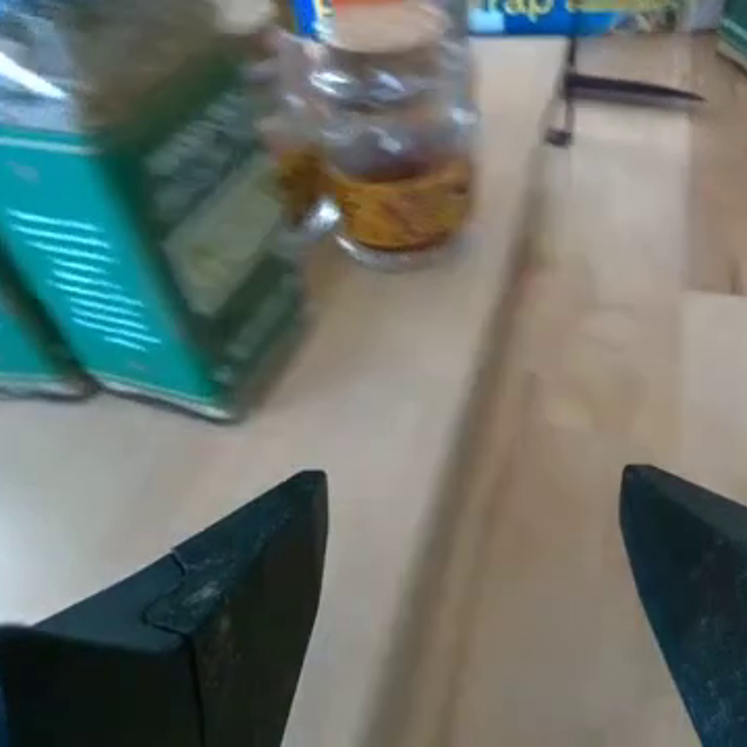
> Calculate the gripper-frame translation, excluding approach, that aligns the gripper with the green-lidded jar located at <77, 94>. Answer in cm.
The end effector points straight at the green-lidded jar located at <77, 94> after shifting 6.1 cm to the left and 6.2 cm up.
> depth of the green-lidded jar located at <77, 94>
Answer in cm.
The camera sees the green-lidded jar located at <77, 94> at a depth of 10.4 cm.
